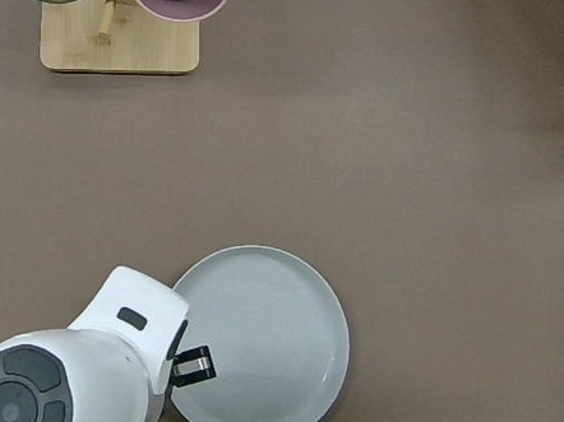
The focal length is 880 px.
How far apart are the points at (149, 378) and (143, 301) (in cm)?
5.3
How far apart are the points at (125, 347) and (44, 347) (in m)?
0.108
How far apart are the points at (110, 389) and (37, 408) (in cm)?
5.8
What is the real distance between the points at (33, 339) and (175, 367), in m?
0.228
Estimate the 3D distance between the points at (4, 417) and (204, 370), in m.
0.274
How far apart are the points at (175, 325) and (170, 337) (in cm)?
0.9
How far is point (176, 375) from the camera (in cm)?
70.1
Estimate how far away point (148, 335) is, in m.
0.614
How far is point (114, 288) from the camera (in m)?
0.632
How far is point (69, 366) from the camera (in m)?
0.494
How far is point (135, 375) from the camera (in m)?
0.581
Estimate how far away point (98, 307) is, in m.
0.627
